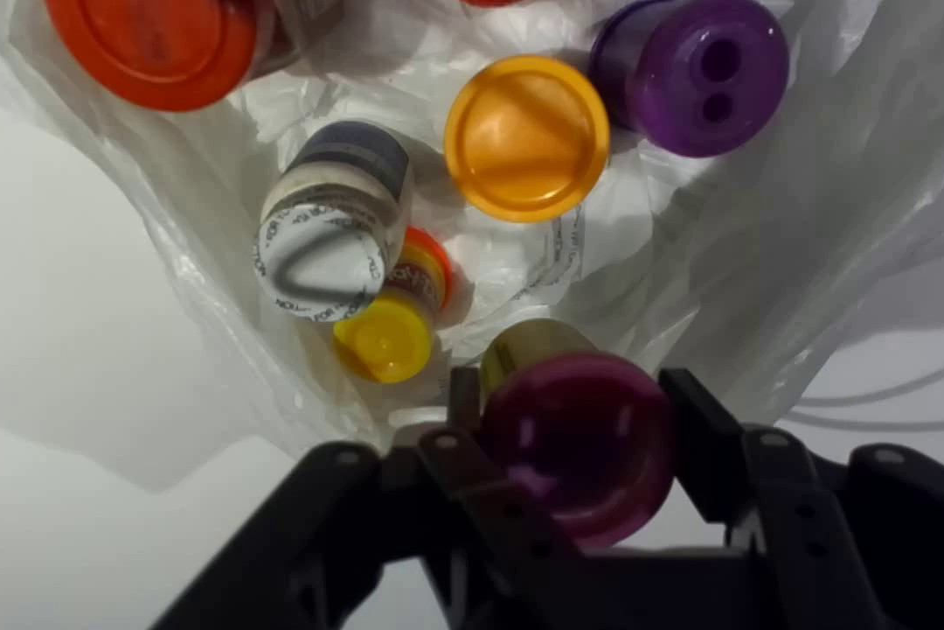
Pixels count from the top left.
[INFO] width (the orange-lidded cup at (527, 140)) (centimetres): 5.1
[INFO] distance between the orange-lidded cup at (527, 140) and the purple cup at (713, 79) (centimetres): 5.5
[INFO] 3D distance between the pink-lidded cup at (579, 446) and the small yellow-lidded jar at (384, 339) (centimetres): 10.4
